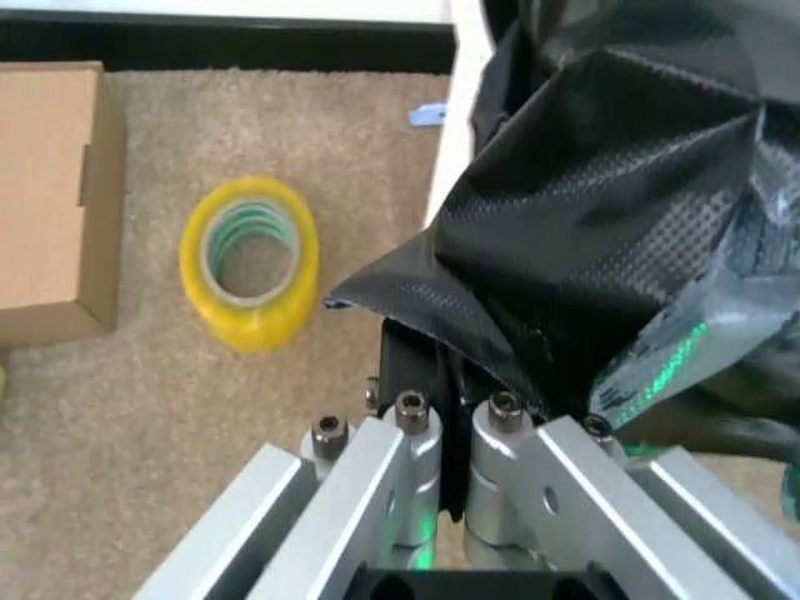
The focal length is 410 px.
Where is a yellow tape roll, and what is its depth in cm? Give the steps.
Position in the image: (251, 205)
Opposite edges: (180, 265), (318, 265)
Span in pixels = 318 − 180 = 138 px
Real span ≈ 11.3 cm
Distance = focal length × real span ÷ span in pixels = 410 × 11.3 ÷ 138 = 33.6 cm
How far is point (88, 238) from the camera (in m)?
0.309
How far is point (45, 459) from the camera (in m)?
0.315
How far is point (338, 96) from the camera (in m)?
0.438
